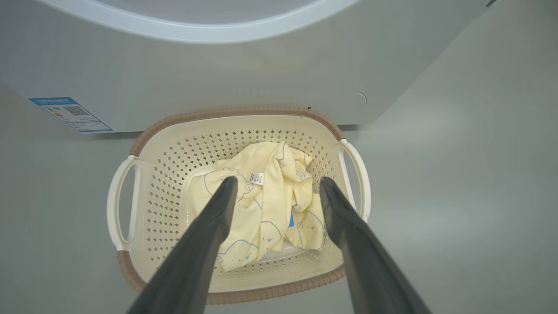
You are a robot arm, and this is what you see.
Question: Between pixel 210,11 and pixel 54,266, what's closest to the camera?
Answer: Pixel 210,11.

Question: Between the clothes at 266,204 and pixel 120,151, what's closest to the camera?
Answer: The clothes at 266,204.

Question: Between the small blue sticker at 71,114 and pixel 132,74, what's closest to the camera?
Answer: Pixel 132,74.

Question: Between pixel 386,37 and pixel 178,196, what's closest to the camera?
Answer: Pixel 386,37.

